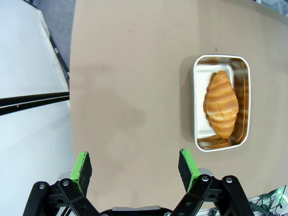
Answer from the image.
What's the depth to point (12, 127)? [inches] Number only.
21
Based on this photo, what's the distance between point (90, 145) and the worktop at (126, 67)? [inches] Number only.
8
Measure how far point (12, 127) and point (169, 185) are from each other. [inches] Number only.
26
